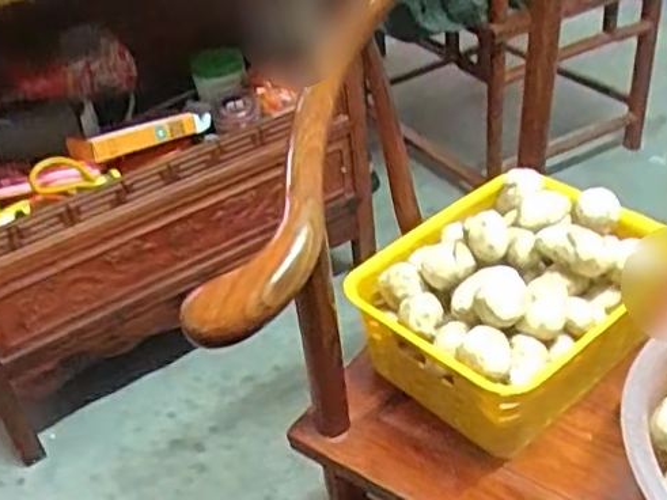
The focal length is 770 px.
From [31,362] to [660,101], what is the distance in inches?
54.26

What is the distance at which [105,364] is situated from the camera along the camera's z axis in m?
1.162

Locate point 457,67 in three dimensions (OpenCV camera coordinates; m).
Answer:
(0.285, -0.422, 1.786)

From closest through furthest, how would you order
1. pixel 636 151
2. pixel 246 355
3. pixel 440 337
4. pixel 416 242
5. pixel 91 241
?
1. pixel 440 337
2. pixel 416 242
3. pixel 91 241
4. pixel 246 355
5. pixel 636 151

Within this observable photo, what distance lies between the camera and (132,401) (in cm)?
124.7

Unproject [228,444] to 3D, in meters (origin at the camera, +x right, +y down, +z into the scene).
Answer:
(-0.159, 0.296, 1.167)

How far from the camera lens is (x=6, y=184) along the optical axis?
1.055 m

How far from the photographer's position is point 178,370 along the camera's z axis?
129.6 cm

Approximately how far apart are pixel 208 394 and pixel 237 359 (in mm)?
75

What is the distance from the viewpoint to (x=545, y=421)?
64.7cm

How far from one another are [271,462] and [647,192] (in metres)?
1.014

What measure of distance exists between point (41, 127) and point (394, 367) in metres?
0.744

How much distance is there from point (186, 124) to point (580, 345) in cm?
73.3

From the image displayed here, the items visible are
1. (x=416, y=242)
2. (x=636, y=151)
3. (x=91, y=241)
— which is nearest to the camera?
(x=416, y=242)

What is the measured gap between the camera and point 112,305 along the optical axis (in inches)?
43.87

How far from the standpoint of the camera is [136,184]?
1065mm

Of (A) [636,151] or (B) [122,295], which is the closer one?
(B) [122,295]

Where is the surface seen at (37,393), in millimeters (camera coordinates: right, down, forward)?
(-438, 212, 1132)

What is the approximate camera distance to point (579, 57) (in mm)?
1446

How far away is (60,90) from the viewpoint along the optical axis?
1.105 meters

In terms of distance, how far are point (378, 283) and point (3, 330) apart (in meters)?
0.610

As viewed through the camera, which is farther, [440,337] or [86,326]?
[86,326]
